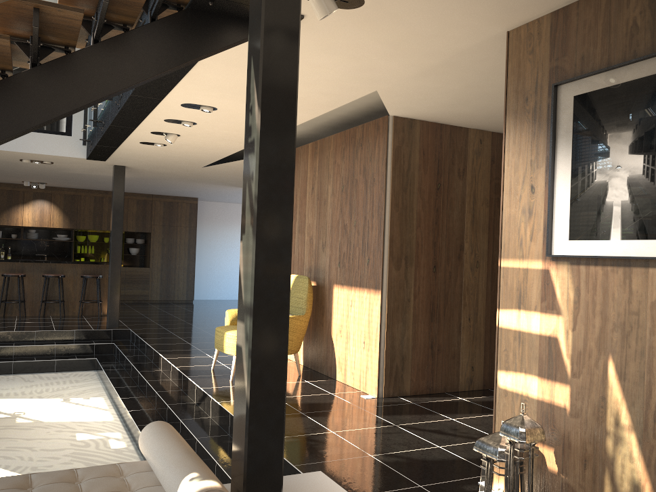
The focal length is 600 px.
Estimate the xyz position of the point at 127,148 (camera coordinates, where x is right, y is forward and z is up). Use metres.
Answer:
(-2.74, 8.19, 1.33)

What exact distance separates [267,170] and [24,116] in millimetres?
1363

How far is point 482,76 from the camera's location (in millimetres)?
4425

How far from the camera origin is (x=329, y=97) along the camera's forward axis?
17.0ft

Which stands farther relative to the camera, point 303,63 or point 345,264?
point 345,264

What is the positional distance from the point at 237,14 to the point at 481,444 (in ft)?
8.93

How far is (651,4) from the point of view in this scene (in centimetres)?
273

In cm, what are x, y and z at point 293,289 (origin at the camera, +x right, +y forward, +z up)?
(-39, 683, -50)

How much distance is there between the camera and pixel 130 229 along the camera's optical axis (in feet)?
48.1

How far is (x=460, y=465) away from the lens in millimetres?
3901

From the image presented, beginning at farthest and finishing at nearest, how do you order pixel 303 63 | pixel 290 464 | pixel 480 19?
pixel 303 63, pixel 290 464, pixel 480 19

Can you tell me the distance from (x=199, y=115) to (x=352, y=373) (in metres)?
3.03

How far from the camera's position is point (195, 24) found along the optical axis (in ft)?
11.0

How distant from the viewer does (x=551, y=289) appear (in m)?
3.18

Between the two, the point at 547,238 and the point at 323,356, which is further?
the point at 323,356

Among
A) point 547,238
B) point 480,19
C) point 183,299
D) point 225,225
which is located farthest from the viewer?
point 225,225

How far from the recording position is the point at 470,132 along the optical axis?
20.2ft

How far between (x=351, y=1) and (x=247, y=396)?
2.11m

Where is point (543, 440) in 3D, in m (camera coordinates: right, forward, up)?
(1.04, 2.91, -0.94)

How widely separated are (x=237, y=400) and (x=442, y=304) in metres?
3.75

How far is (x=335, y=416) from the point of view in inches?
196

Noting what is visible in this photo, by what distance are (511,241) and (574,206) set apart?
49 centimetres
